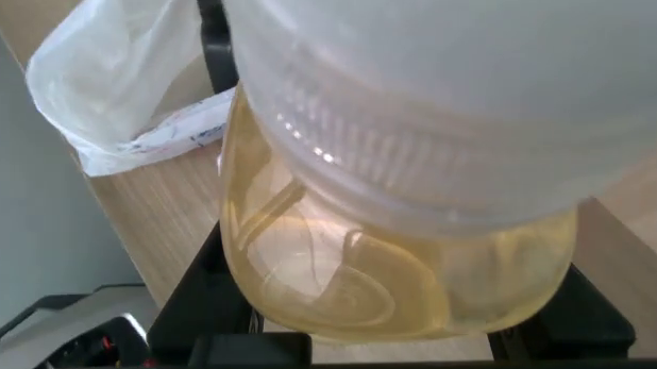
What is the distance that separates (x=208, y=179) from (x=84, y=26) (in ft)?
0.600

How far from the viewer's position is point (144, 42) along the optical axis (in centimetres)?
32.1

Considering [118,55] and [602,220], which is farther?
[602,220]

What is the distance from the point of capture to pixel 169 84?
369 mm

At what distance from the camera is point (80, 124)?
1.030 ft

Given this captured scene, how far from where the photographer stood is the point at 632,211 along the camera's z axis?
37.5 centimetres

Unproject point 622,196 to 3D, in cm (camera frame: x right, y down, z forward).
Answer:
(32.4, 1.3, 37.4)

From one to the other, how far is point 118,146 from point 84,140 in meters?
0.030

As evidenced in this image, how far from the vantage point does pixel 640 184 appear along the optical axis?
35.5cm

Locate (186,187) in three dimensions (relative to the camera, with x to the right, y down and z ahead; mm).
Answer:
(-163, 4, 397)

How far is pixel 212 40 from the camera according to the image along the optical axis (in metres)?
0.336

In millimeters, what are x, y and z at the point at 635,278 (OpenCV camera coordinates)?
(354, 108, 393)

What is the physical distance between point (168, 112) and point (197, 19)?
0.106 metres

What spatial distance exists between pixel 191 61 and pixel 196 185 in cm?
13.8

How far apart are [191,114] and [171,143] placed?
3.5 cm

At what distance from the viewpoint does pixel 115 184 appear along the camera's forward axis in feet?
1.270

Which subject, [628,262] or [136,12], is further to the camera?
[628,262]

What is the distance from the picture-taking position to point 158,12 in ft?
1.058

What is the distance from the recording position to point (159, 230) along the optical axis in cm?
37.0

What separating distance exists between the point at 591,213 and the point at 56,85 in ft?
1.863
